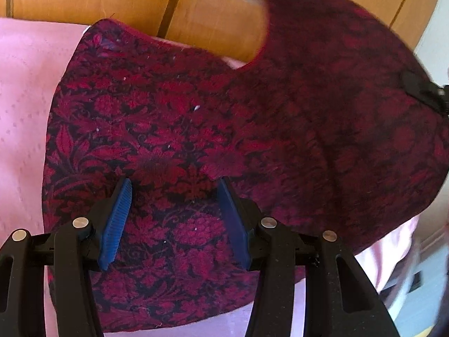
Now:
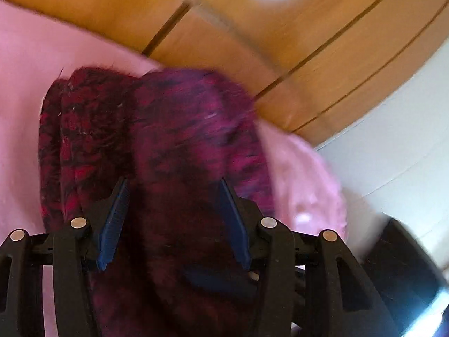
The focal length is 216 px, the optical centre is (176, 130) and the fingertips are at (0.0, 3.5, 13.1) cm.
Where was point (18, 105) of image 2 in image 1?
[30, 80]
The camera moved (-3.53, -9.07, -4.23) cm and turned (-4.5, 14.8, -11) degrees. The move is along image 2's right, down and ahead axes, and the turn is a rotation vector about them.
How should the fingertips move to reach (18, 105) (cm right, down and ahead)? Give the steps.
Match in image 1: (30, 80)
Lens distortion: too large to triangulate
Depth by eye: about 20.3 cm
Right of the camera: about -18.6 cm
Down from the camera: about -2.9 cm
Offset = (right, down, depth) - fingertips = (-18.6, -2.9, 20.3) - (0.0, 3.5, 13.1) = (-18.6, -6.4, 7.2) cm
Would the fingertips close on that exact spot? no
